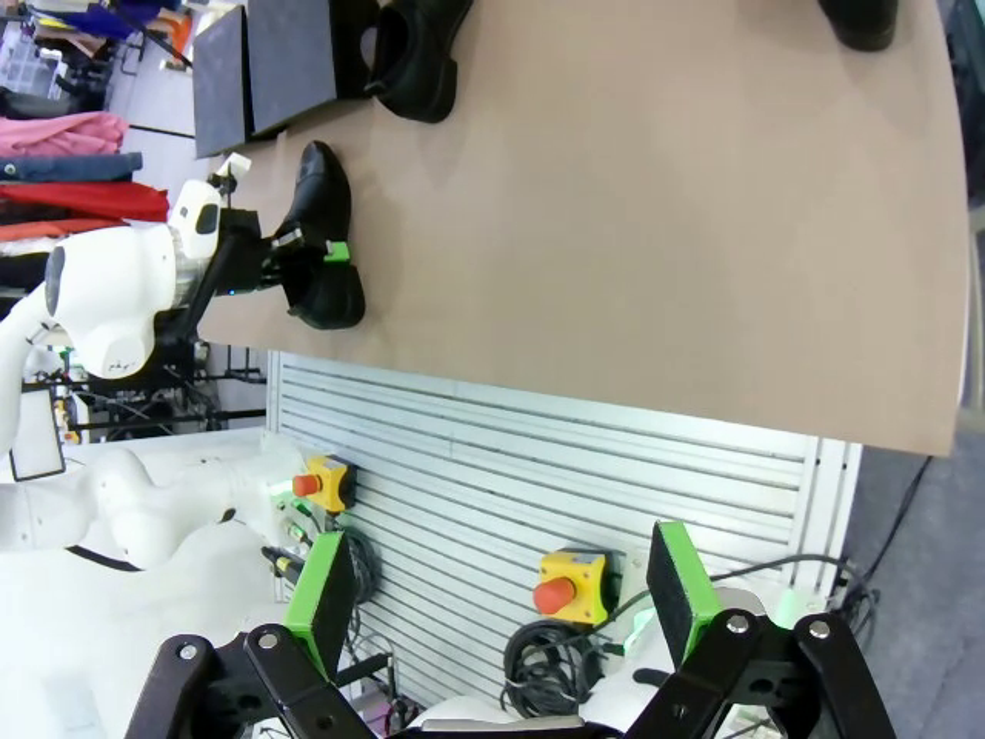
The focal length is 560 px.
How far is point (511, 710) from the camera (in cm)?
73.4
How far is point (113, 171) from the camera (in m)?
1.642
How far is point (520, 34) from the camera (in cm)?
52.3
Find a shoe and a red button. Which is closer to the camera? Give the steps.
Shoe: pixel (416, 70), depth ≈ 53.0 cm
Red button: pixel (551, 593), depth ≈ 59.3 cm
Compare the depths: 53.0 < 59.3
Closer: shoe
